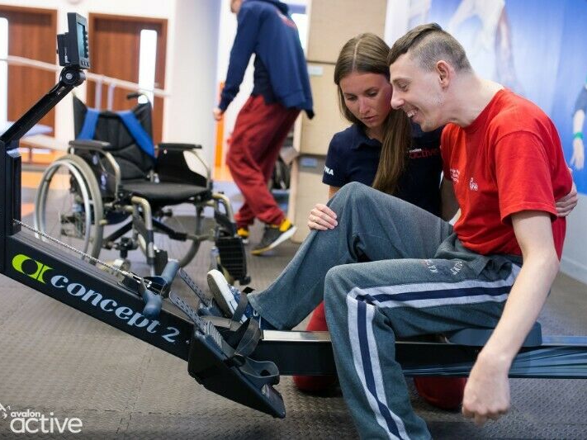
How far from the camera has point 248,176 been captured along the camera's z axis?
3991 millimetres

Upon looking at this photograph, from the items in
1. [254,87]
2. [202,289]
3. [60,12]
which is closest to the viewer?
[202,289]

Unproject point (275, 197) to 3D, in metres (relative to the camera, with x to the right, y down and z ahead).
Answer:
(-0.16, -0.20, 6.19)

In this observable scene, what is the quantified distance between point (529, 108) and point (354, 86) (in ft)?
1.89

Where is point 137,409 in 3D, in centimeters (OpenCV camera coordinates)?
(-41, 50, 186)

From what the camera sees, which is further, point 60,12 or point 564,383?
point 60,12

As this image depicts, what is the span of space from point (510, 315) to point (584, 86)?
2875mm

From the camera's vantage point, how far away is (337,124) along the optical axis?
13.7 ft

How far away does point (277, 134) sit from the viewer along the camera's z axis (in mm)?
4106

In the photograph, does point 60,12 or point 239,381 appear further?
point 60,12

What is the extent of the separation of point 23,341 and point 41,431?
73cm

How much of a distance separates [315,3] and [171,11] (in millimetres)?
5276

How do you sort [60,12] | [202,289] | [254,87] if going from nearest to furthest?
[202,289] → [254,87] → [60,12]

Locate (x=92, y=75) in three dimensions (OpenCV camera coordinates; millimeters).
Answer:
(-1988, -1432, 6963)

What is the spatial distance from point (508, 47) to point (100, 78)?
3935mm

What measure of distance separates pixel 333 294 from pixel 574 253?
2777 mm

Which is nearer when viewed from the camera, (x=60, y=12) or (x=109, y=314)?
(x=109, y=314)

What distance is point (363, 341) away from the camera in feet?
4.65

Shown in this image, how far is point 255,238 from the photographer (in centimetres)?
447

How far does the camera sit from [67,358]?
222cm

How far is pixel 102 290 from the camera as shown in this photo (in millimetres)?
1521

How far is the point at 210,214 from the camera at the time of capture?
204 inches

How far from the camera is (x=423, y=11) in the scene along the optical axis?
486 centimetres
